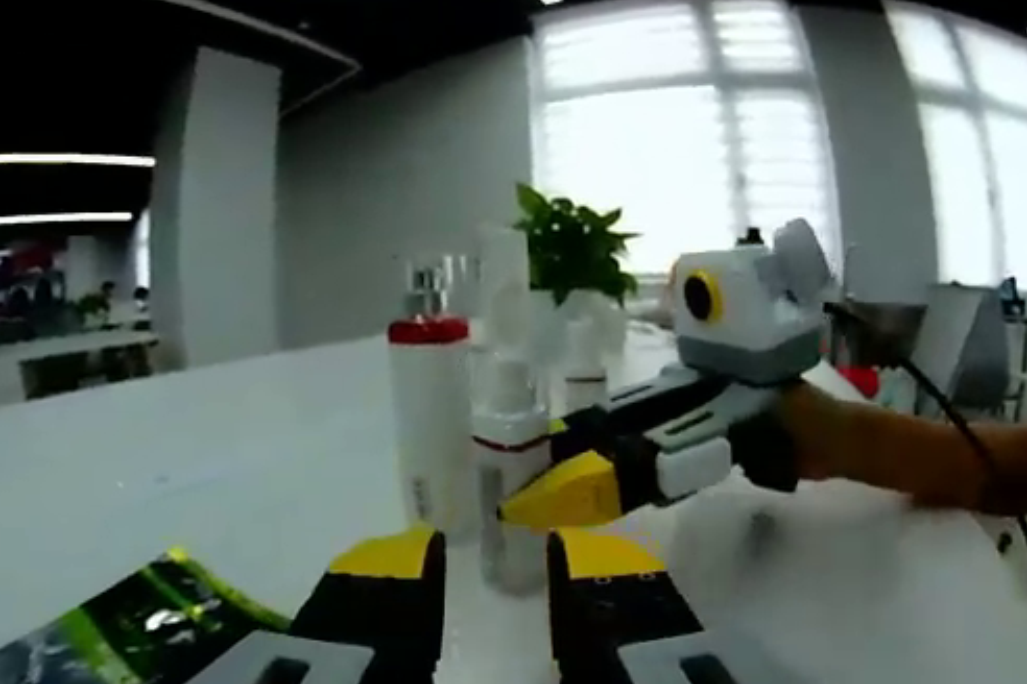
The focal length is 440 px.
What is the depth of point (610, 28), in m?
2.15
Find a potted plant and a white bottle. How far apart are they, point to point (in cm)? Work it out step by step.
Potted plant: pixel (577, 245), depth ≈ 94.9 cm
White bottle: pixel (512, 426), depth ≈ 17.6 cm
Gap in the image plane ≈ 29.5 cm
Depth gap = 94.9 − 17.6 = 77.3 cm
Distance = √(gap in the image plane² + depth gap²) = √(29.5² + 77.3²) = 82.7 cm
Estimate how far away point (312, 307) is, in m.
3.48
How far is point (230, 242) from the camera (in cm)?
237.2
